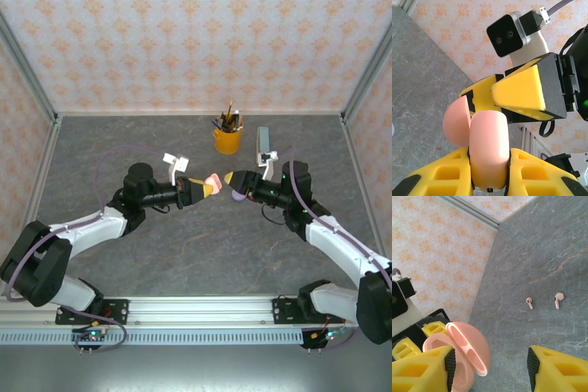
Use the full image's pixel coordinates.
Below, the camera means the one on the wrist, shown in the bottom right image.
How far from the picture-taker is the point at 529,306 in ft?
1.322

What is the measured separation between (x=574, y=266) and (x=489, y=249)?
0.589 meters

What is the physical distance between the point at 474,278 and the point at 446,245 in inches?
8.22

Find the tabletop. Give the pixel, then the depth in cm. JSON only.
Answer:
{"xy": [562, 245], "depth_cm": 36.6}

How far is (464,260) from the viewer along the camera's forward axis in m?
0.796

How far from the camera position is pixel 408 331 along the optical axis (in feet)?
0.596

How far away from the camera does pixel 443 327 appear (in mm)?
169

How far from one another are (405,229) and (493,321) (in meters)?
0.546

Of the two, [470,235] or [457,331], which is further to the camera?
[470,235]

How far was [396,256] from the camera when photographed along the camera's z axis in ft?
2.198

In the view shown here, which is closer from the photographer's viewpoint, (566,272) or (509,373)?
(566,272)

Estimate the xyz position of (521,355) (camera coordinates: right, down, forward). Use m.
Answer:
(0.074, 0.144, 0.372)

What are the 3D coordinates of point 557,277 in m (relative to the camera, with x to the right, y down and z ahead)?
(0.149, -0.037, 0.351)

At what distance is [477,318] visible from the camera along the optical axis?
2.170ft

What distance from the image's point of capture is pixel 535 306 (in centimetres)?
38.5

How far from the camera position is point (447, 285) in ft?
2.509

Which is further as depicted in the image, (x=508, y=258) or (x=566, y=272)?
(x=508, y=258)

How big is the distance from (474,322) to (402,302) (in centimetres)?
51.0
